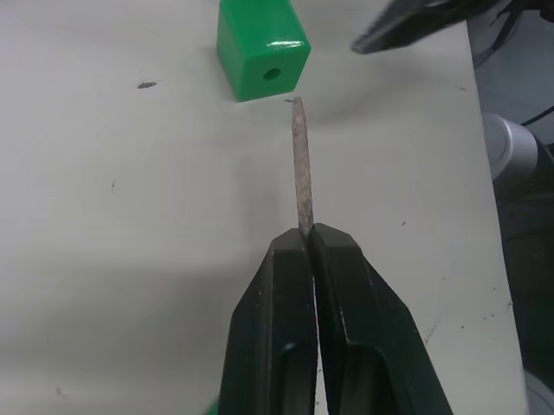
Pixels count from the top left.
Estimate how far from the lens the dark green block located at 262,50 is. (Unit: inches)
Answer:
4.8 inches.
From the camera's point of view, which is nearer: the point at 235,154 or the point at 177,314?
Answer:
The point at 177,314.
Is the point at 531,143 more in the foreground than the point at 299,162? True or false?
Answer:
False.
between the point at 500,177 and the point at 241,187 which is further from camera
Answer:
The point at 500,177.
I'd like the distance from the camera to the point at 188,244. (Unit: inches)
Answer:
4.7 inches.
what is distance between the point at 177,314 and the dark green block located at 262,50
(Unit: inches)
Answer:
3.8 inches.
